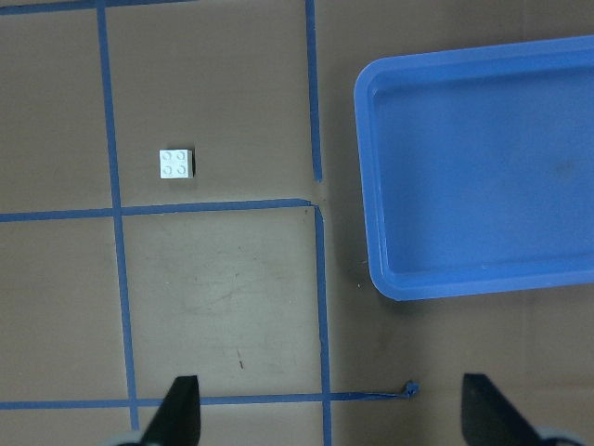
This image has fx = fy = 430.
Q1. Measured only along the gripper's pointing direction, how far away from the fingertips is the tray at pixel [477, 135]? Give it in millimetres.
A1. About 350mm.

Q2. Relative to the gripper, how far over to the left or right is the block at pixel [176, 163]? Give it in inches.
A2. Left 6.2in.

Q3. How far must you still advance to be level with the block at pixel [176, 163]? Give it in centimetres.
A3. About 34.8cm.

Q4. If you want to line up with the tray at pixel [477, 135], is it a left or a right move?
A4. Right.

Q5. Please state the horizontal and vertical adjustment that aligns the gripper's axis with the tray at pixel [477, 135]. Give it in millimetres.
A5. Right 189mm, up 121mm.

